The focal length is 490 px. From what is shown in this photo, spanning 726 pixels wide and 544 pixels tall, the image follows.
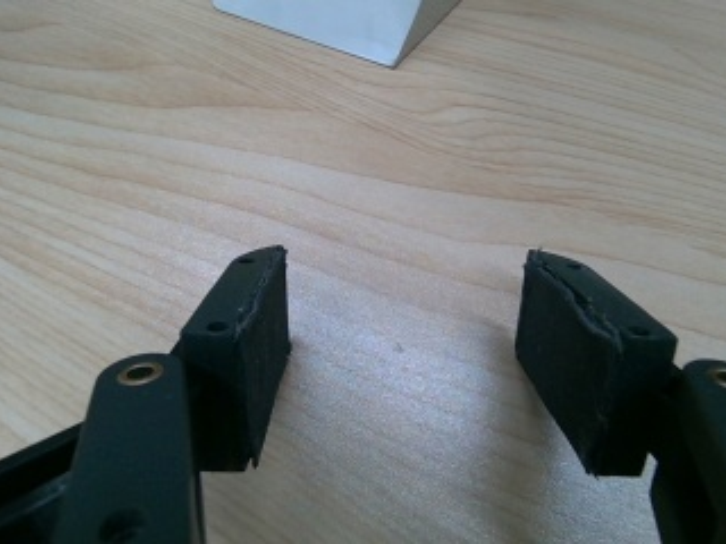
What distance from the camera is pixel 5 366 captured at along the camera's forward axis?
10.3 cm

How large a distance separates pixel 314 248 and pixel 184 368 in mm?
65

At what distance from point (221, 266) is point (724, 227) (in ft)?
0.427

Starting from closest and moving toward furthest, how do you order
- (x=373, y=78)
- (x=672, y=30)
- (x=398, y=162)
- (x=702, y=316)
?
(x=702, y=316), (x=398, y=162), (x=373, y=78), (x=672, y=30)

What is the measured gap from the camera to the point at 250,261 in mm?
84

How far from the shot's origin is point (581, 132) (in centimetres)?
14.9

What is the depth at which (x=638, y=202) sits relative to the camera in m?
0.133

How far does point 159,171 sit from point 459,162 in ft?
0.276

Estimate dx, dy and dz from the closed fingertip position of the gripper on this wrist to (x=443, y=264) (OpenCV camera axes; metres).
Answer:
(0.011, -0.008, 0.008)

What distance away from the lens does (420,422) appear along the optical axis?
3.87 inches

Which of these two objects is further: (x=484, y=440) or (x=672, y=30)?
(x=672, y=30)

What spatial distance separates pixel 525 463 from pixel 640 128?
4.46 inches

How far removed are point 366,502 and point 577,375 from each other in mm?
44

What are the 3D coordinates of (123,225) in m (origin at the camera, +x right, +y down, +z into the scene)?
(-0.061, -0.012, 0.126)

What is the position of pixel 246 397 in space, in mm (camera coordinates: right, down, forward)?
(-15, 17, 65)

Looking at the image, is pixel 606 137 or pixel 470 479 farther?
pixel 606 137

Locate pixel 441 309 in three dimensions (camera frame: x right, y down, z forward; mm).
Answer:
(18, 9, 113)

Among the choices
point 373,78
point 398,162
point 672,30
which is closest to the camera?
point 398,162

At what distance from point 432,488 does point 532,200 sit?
80 mm

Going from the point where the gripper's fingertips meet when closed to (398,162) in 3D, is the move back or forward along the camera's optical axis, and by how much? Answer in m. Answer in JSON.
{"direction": "forward", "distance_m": 0.028}

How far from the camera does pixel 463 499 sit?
0.090m

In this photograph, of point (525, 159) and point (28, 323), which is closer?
point (28, 323)

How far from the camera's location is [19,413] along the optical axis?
9.8 centimetres

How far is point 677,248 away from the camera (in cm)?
12.4

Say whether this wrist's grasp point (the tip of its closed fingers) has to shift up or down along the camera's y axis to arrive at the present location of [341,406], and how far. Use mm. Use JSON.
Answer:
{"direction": "down", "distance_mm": 21}

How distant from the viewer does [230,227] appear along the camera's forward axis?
0.126 m

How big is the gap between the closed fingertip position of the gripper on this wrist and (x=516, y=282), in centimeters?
2.8
